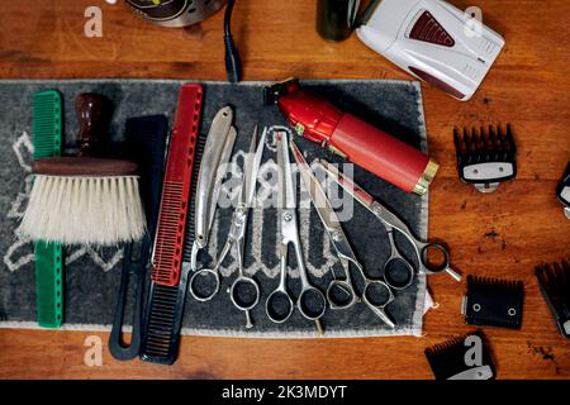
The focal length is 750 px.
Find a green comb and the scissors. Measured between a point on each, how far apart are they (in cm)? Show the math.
Green comb: at (47, 249), depth ≈ 62.4 cm
Scissors: at (288, 238), depth ≈ 61.6 cm
Gap in the image plane ≈ 19.9 cm
Depth gap = 62.4 - 61.6 = 0.8 cm
Total distance = √(gap in the image plane² + depth gap²) = √(19.9² + 0.8²) = 19.9 cm
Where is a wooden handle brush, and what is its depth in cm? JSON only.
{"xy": [85, 190], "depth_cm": 58.7}
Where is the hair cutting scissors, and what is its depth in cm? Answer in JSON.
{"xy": [238, 241], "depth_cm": 61.4}
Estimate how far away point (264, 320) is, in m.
0.622
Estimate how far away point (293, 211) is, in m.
0.615
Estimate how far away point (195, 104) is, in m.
0.624
